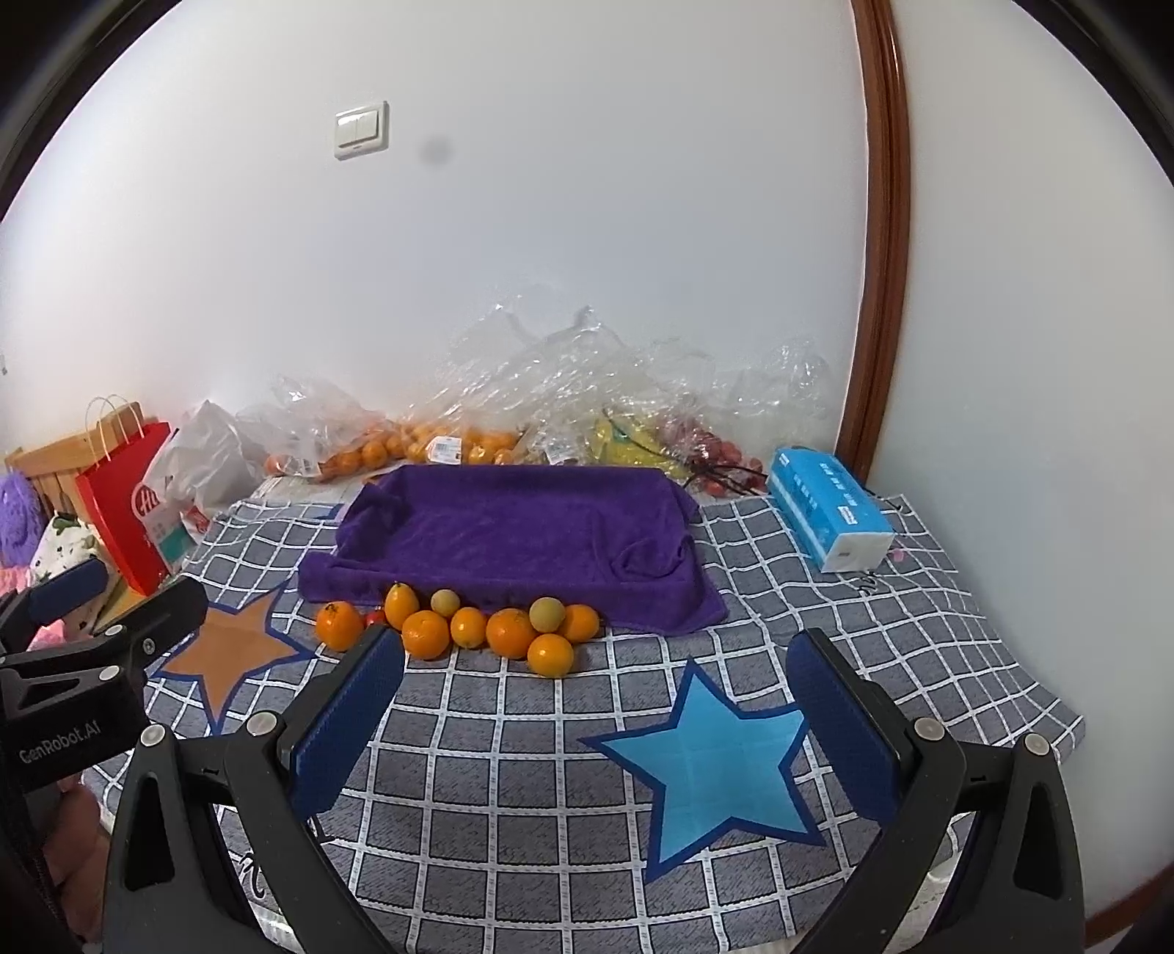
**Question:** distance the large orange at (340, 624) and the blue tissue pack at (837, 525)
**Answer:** Approximately 45.9cm.

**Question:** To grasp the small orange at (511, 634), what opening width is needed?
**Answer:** Approximately 3.8cm.

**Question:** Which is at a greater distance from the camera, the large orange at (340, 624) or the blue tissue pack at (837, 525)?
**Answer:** The blue tissue pack.

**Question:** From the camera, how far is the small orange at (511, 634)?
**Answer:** Approximately 33.3cm.

